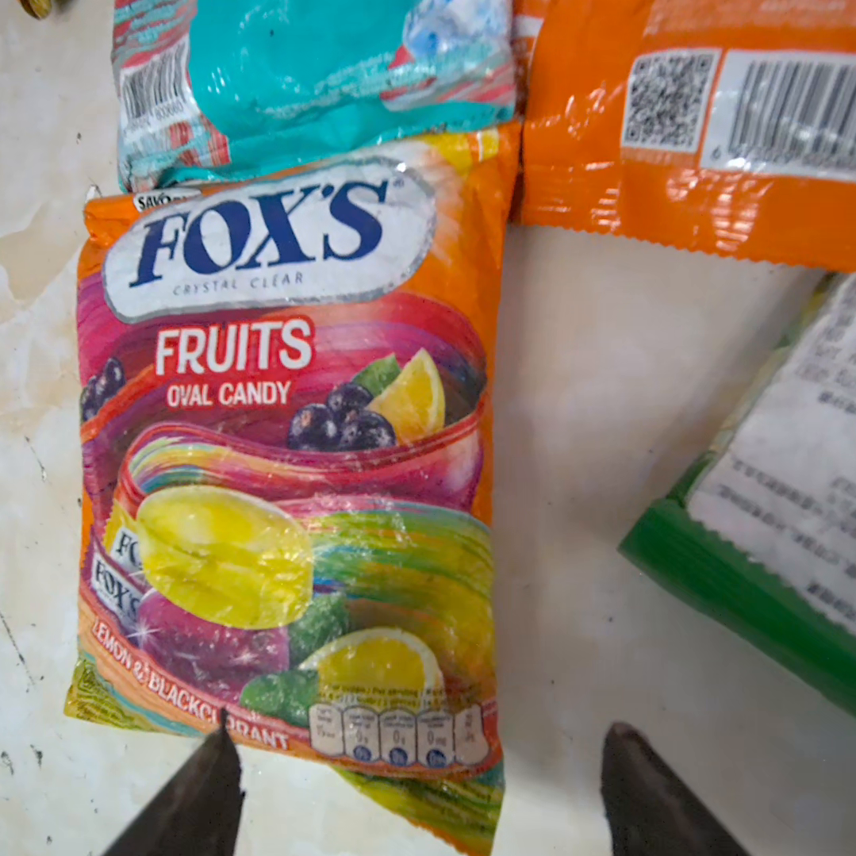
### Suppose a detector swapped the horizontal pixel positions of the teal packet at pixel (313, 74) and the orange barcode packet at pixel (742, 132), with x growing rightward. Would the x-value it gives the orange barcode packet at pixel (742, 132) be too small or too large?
too small

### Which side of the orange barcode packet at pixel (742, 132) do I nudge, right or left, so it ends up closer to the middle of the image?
right

